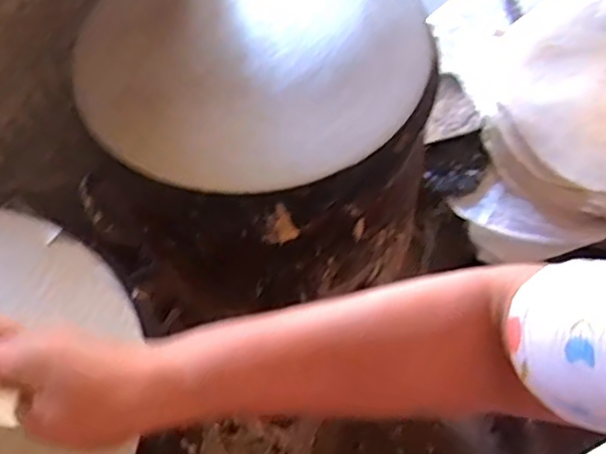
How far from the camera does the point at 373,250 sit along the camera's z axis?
81.3 cm

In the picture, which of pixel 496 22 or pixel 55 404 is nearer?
pixel 55 404

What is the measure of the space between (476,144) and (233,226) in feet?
1.445

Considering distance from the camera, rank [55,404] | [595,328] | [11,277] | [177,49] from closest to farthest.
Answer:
[595,328]
[55,404]
[11,277]
[177,49]

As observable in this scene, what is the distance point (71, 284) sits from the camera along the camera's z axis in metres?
0.603

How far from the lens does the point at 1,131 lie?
109.0cm

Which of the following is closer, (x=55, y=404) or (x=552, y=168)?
(x=55, y=404)

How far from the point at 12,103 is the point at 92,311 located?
1.932ft

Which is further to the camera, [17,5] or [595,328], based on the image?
[17,5]

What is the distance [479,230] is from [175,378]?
62.0 centimetres

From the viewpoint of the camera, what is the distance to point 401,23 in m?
0.757

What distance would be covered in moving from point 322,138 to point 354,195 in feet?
0.217

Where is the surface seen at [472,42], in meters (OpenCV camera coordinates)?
(0.276, -0.299, 1.086)

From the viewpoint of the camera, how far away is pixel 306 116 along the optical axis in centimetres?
68.9

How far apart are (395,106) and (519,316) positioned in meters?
0.355

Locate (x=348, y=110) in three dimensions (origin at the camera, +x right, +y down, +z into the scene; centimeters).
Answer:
(4.7, -11.8, 68.8)

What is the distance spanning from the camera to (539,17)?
3.424 feet

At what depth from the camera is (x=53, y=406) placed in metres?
0.368

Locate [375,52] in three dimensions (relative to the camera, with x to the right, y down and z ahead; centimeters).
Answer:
(7.9, -18.7, 72.9)

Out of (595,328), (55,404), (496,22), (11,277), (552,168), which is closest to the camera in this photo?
(595,328)

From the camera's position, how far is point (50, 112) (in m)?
1.106

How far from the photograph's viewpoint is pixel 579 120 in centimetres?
90.9

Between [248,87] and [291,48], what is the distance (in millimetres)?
67
